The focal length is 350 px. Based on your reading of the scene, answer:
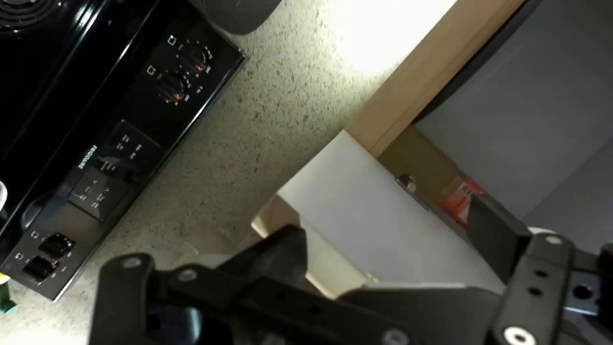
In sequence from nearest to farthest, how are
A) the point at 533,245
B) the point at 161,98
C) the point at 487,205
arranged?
the point at 533,245
the point at 487,205
the point at 161,98

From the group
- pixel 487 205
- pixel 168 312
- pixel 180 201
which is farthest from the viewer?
pixel 180 201

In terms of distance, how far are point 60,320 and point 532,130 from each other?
1091 mm

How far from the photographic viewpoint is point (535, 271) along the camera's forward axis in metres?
0.09

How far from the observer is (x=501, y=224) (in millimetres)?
134

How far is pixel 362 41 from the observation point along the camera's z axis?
76.4 centimetres

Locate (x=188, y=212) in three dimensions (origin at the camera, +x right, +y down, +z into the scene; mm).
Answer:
(-283, 93, 829)

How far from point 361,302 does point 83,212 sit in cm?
79.1

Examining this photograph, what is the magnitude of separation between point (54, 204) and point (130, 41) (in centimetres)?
36.0

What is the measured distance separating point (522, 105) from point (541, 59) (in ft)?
0.23

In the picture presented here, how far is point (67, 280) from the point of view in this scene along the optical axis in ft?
2.51

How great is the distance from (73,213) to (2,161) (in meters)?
0.15

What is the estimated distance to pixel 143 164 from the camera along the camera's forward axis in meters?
0.70

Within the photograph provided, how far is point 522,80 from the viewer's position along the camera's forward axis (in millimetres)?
520

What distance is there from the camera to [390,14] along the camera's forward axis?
0.75m

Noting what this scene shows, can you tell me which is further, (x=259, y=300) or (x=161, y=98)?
(x=161, y=98)

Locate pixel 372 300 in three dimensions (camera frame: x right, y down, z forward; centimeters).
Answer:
(1.5, 2.9, 8.0)

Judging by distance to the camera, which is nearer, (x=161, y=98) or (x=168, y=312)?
(x=168, y=312)

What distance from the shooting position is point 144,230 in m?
0.83

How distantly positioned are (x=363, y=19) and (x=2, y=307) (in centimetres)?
104.8

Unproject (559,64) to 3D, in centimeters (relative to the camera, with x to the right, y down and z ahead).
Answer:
(36.6, -15.7, 51.1)

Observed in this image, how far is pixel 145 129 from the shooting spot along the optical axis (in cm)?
67.9

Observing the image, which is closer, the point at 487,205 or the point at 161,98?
the point at 487,205
